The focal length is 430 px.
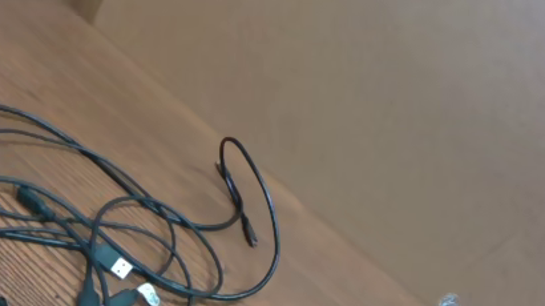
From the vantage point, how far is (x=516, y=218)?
0.58 meters

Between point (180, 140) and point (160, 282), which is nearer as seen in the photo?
point (160, 282)

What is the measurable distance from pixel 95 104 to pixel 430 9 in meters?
0.42

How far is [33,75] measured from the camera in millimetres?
463

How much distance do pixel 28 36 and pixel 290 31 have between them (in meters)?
0.34

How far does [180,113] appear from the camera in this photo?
62.9 centimetres

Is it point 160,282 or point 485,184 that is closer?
point 160,282

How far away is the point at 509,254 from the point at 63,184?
0.55 metres

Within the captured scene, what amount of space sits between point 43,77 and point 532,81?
0.57 metres

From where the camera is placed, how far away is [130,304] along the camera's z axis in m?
0.29

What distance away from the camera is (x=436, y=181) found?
0.59 m

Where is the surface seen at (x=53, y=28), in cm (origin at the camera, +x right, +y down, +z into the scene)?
(-31.3, -17.8, 59.5)

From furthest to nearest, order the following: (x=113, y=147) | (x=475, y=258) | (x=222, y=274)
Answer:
(x=475, y=258) > (x=113, y=147) > (x=222, y=274)

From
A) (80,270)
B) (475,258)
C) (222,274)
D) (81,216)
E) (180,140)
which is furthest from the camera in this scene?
(475,258)

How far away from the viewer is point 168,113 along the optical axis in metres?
0.60

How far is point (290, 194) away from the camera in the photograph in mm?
639

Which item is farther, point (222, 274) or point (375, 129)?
point (375, 129)

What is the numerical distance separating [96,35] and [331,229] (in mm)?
472

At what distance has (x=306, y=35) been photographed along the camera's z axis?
1.984 ft

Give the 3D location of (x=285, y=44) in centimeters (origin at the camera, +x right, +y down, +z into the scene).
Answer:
(1.6, -15.1, 61.5)

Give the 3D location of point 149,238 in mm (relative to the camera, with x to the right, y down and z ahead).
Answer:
(-109, 76, 370)

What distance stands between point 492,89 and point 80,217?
19.50 inches

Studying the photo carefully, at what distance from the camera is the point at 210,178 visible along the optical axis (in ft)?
1.74
